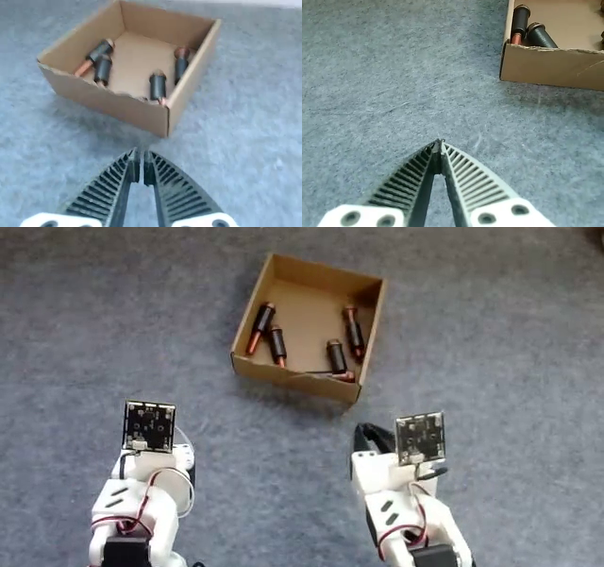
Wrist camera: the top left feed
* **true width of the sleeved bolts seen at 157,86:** 1.7 cm
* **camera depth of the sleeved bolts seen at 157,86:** 23.3 cm
